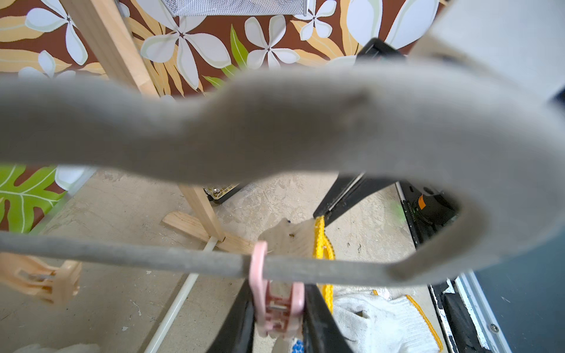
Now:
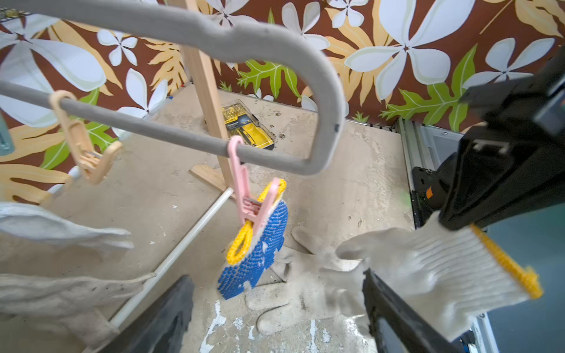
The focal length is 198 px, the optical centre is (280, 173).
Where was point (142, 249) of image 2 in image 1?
[113, 340]
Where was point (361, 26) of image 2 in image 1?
[330, 37]
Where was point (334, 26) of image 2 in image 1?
[302, 38]
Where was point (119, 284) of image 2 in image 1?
out of view
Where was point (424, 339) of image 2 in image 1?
on the gripper
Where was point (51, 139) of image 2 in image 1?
out of view
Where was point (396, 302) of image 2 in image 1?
on the gripper
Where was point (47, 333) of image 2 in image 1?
out of view
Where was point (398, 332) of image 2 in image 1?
on the gripper
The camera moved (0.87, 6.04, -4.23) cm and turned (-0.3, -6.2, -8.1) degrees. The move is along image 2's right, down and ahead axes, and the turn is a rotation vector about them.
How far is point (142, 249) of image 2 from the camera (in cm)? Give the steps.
In image 1: (113, 340)
Lens distortion: small, but non-square pixels can throw off triangulation
Depth ≈ 34.2 cm
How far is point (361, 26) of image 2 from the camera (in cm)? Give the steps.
In image 1: (330, 37)
Lens distortion: small, but non-square pixels can throw off triangulation
Depth ≈ 49.8 cm
